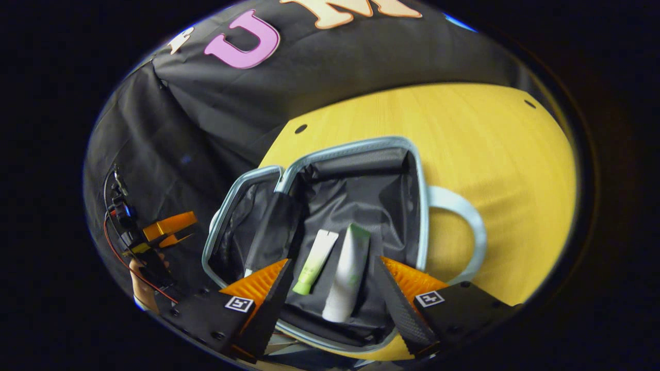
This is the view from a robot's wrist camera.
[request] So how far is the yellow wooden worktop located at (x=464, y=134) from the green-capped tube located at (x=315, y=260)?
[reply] 38.8 cm.
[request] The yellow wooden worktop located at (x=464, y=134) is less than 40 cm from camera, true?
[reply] Yes.
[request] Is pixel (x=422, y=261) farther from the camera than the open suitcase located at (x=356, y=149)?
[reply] No.
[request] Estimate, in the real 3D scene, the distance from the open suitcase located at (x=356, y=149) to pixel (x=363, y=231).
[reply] 14.8 cm.
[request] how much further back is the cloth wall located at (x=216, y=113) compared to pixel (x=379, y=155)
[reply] 18.0 cm.
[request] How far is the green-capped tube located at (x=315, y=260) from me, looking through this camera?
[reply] 23.1 cm.
